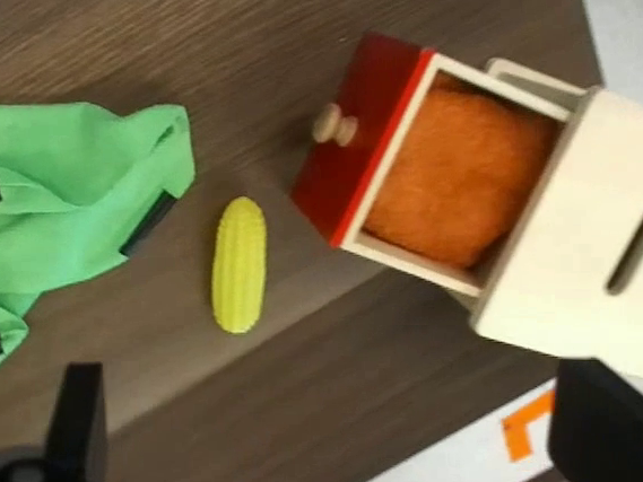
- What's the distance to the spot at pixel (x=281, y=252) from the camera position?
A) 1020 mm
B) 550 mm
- B) 550 mm
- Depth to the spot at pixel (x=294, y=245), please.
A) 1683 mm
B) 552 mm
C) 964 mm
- B) 552 mm
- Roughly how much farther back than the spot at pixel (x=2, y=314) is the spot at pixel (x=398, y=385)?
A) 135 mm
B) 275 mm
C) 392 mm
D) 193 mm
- A) 135 mm
